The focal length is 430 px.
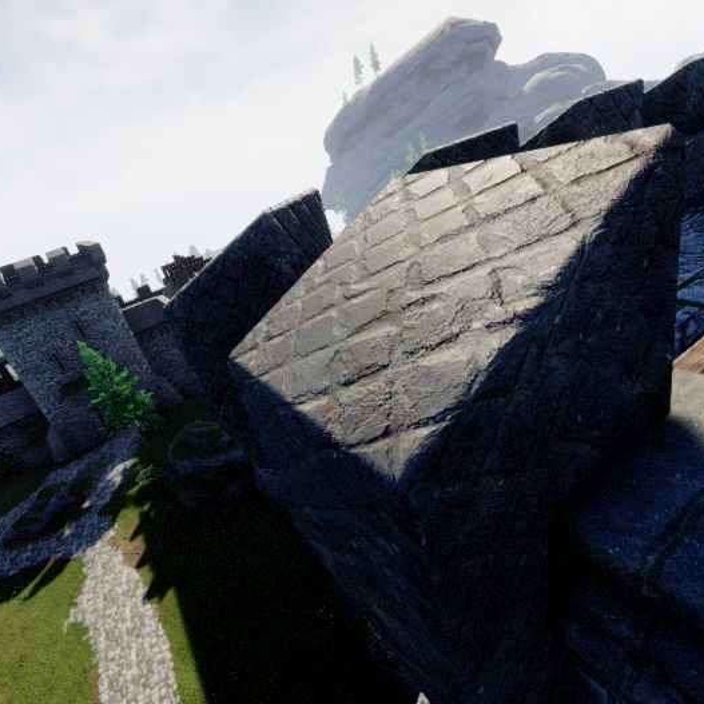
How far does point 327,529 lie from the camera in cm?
174

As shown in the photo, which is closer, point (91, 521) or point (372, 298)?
point (372, 298)

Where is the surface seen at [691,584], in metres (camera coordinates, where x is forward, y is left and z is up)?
(1.11, -0.86, -0.59)

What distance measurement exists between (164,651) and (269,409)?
23.4 m

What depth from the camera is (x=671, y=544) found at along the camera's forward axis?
3.93ft

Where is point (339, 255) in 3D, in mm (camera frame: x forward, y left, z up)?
(2054, 63, 459)

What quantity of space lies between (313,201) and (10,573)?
113 feet

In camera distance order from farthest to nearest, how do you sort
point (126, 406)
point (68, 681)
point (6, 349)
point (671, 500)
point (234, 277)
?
point (6, 349) → point (126, 406) → point (68, 681) → point (234, 277) → point (671, 500)

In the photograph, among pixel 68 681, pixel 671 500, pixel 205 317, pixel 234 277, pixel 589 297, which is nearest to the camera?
pixel 589 297

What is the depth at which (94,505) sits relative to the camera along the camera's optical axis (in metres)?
30.5

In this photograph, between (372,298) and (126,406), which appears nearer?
(372,298)

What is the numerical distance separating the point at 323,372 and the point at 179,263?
120 ft

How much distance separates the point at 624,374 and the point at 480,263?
58cm

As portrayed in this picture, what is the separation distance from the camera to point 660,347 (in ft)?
4.85

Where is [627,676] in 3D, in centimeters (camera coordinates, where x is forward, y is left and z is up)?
(129, -82, -97)

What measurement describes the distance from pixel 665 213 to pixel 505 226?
44cm

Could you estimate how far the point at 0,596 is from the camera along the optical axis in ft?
80.2

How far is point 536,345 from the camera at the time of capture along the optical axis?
1.11 m

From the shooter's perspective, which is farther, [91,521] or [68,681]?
[91,521]

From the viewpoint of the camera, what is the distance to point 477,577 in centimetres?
121

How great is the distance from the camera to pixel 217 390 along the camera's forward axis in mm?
3826

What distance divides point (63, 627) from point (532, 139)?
28974mm

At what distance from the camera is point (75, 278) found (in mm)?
36618
